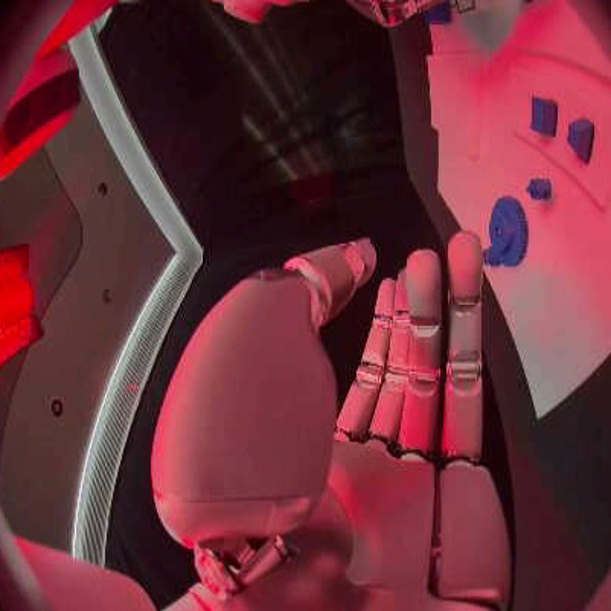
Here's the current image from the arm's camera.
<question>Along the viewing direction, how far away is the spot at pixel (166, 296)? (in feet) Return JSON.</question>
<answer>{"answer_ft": 4.4}</answer>
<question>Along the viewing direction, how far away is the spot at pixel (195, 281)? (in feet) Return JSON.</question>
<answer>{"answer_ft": 4.8}</answer>
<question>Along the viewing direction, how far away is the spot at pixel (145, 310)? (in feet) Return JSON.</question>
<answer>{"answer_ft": 4.0}</answer>
